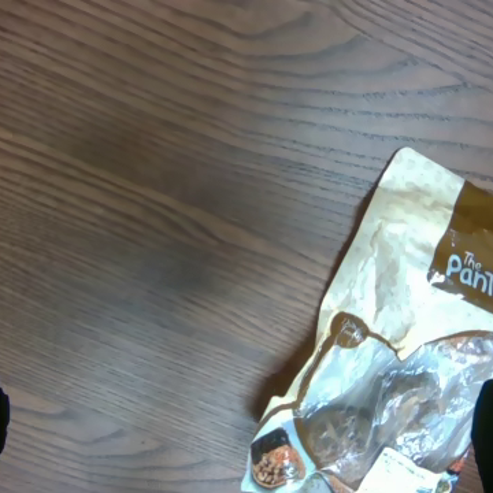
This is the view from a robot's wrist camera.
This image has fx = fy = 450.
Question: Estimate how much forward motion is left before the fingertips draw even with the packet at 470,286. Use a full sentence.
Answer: Looking down the gripper's axis, the fingertips are behind the packet at 470,286 by 142 millimetres.

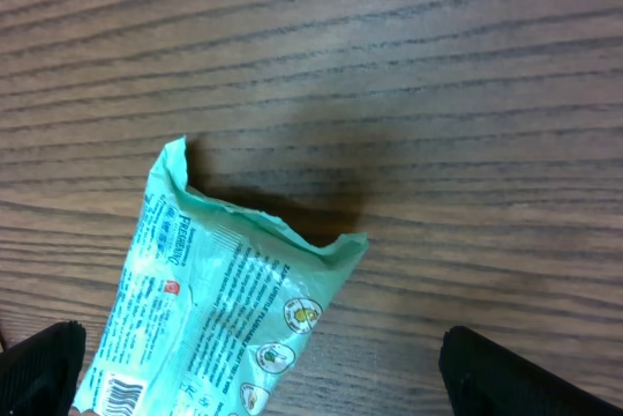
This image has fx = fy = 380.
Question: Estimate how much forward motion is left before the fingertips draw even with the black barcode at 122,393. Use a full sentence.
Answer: Looking down the gripper's axis, the fingertips are behind the black barcode at 122,393 by 30 millimetres.

